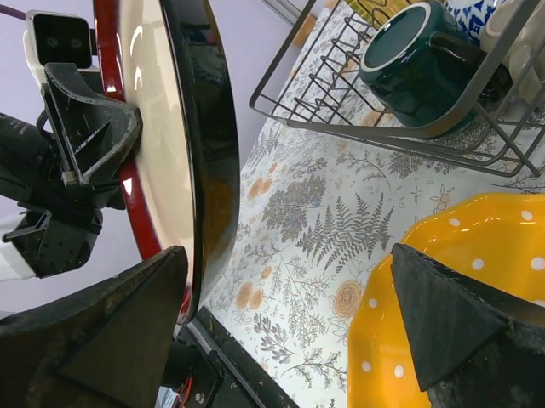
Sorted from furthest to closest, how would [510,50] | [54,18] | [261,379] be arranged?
[261,379] → [54,18] → [510,50]

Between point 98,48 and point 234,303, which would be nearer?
point 98,48

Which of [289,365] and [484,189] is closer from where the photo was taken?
[484,189]

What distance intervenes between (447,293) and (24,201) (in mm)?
390

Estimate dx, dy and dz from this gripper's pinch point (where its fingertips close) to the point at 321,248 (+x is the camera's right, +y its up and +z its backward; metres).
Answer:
(0.052, -0.034, -0.290)

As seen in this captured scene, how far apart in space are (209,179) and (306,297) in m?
0.325

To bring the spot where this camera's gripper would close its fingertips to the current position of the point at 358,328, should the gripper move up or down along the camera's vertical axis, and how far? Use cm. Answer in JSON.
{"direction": "down", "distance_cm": 7.6}

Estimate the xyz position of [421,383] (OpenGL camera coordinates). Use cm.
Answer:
(4.7, -5.7, -11.3)

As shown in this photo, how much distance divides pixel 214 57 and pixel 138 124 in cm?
12.9

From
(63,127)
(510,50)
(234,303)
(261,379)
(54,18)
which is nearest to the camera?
(510,50)

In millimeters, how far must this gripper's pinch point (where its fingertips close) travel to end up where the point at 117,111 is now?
163

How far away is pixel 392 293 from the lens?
27.8 centimetres

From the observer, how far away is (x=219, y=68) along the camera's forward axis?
0.397ft

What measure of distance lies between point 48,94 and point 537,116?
38.4 cm

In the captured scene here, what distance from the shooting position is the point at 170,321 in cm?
13.0

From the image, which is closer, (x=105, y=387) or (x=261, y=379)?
(x=105, y=387)

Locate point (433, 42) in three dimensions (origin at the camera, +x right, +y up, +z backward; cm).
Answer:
(11.9, 11.9, -26.5)

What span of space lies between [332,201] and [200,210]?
35.9 cm

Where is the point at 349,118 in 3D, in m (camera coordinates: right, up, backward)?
(0.112, 0.123, -0.527)

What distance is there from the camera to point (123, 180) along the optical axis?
0.926 ft

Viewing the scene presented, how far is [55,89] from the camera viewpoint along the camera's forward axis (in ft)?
0.936

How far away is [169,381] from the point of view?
52.1 centimetres

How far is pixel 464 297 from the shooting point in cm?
8.6

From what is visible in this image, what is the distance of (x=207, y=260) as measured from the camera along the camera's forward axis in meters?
0.130

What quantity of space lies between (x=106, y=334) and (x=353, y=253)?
1.071ft

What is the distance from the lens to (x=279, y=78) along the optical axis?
3.004 feet

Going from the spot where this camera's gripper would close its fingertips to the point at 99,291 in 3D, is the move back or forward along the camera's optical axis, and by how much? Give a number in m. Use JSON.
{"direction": "back", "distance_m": 0.052}
